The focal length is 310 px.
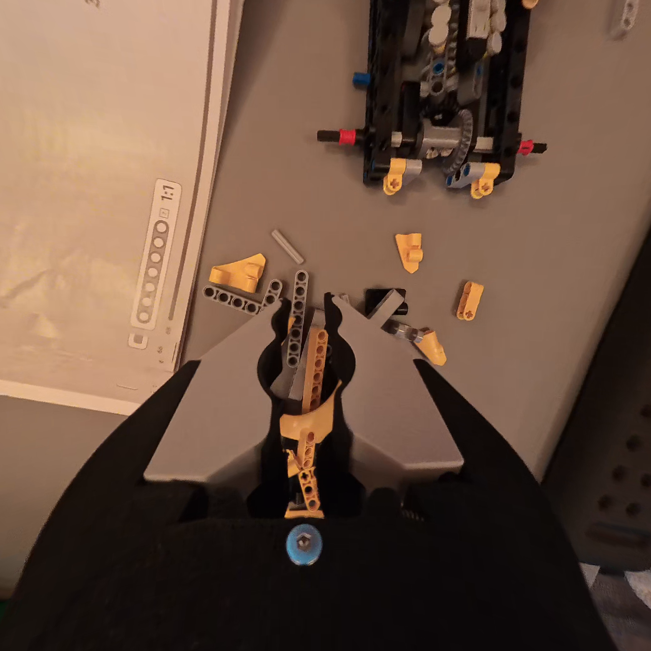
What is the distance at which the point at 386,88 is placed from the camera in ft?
0.49

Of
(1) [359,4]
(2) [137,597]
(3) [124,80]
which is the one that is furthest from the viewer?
(1) [359,4]

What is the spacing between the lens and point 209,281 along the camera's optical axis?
0.17 meters

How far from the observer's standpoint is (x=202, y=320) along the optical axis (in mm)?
175

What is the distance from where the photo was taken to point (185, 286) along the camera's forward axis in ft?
0.55

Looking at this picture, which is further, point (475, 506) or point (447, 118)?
point (447, 118)

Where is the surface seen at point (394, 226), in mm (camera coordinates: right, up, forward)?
(40, 58, 184)

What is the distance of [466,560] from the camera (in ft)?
0.16

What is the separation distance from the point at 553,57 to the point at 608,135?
5.7 cm

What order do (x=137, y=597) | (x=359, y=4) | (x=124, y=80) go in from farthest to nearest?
1. (x=359, y=4)
2. (x=124, y=80)
3. (x=137, y=597)

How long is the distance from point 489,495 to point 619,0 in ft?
0.93

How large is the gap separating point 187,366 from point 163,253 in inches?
3.95

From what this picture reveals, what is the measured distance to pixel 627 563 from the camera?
0.22 metres

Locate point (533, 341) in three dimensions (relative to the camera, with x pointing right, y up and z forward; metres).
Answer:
(0.134, -0.010, 0.208)

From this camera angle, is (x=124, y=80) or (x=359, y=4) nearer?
(x=124, y=80)

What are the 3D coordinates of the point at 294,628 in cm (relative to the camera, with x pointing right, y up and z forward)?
(-0.4, -4.1, 4.1)

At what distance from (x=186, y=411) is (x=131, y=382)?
0.12m

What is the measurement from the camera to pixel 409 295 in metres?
0.19

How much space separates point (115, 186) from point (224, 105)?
7.0 cm

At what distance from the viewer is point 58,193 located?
0.497 ft

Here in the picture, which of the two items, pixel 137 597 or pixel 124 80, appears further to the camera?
pixel 124 80

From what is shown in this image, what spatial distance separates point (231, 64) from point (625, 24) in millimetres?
220

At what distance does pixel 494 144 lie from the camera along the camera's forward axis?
0.17 metres
